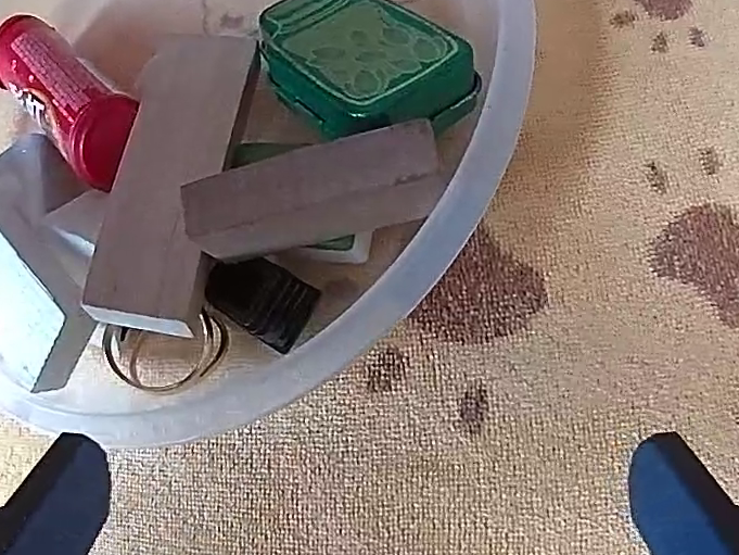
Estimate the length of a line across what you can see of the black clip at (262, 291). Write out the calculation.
True size ≈ 1.9 cm
Edge pixels: (239, 329), (278, 265)
Size in the image = √((278 − 239)² + (329 − 265)²) = 75 px
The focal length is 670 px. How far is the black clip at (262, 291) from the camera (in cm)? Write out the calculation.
Depth = focal length × true size / size in the image = 670 × 1.9 / 75 = 17.0 cm
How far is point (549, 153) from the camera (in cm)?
18.1
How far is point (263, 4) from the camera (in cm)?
22.4
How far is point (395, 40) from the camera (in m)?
0.171
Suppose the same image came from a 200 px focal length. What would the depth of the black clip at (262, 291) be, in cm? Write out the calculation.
Depth = focal length × true size / size in the image = 200 × 1.9 / 75 = 5.1 cm
